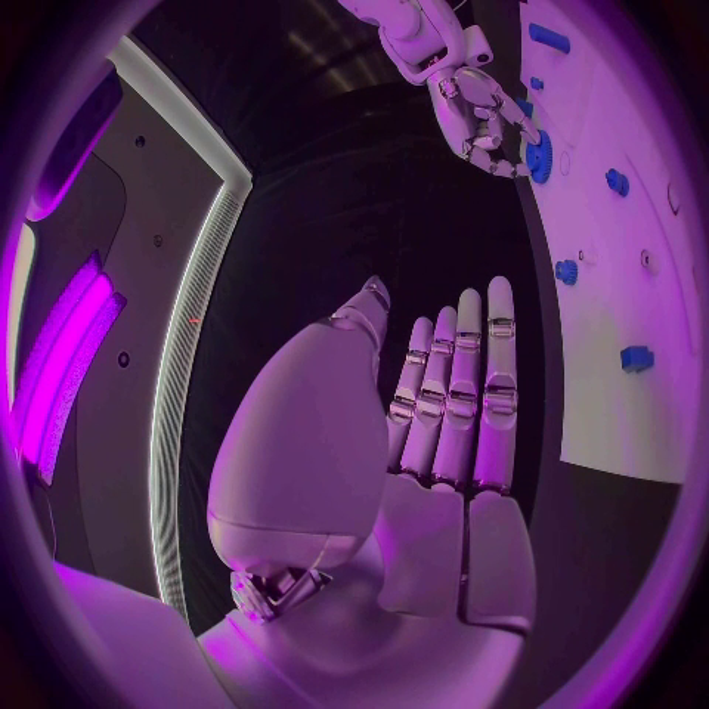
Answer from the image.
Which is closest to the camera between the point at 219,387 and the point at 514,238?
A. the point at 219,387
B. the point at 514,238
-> B
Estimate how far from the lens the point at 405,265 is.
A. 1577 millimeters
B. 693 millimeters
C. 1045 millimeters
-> B
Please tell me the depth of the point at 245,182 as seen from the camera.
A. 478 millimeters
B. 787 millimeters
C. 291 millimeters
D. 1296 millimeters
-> D
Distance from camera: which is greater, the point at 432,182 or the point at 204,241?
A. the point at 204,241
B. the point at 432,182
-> A
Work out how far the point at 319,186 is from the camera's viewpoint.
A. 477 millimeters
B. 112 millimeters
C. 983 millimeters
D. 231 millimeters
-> C
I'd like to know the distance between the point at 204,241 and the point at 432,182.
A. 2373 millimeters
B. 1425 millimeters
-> B
